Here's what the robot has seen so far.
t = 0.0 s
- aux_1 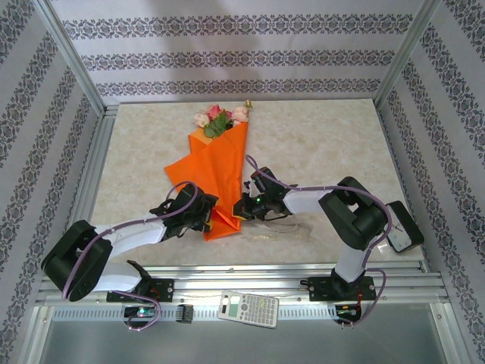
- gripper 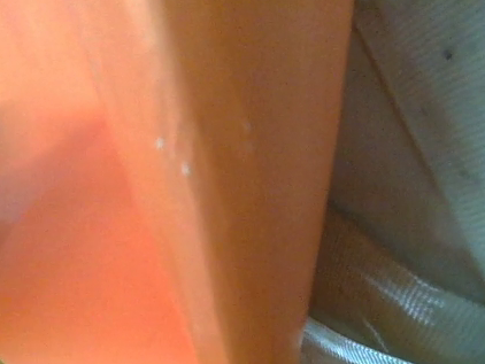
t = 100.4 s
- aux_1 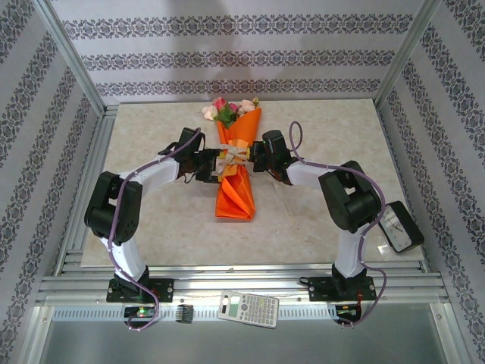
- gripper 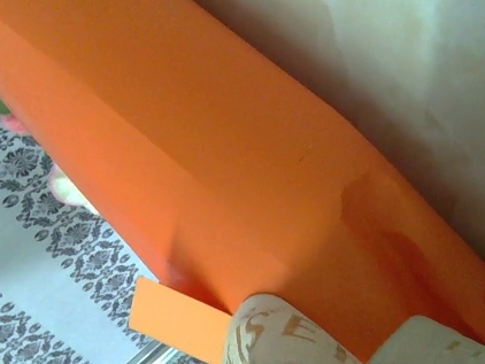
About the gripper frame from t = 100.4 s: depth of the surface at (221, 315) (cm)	11.8
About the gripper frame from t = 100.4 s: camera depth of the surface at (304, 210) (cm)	10.3
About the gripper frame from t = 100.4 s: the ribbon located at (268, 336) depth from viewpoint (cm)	9.1
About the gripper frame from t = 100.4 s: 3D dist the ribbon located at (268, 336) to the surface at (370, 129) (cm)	7.1
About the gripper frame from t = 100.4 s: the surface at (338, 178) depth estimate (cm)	10.6
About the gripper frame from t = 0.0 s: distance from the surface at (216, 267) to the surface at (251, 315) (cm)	0.9
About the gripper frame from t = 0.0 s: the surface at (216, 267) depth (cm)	5.9
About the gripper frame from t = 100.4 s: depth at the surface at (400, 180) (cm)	11.2
